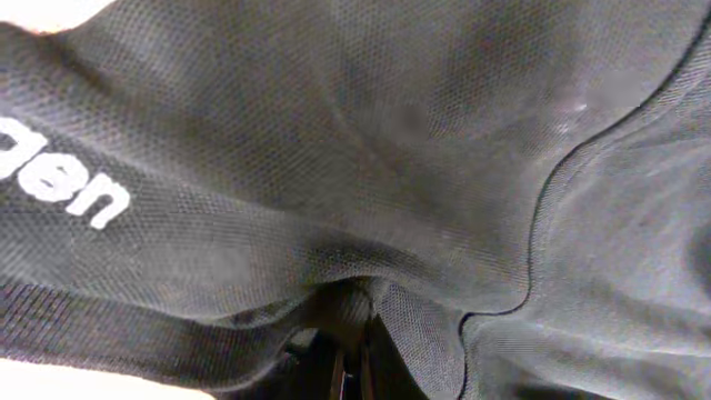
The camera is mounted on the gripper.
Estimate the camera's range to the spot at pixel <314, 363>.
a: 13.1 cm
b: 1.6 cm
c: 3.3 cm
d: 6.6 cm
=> d
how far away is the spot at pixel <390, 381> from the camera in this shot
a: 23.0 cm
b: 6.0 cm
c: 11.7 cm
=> b
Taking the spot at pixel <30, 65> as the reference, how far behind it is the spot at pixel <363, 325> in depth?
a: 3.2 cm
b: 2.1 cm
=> a
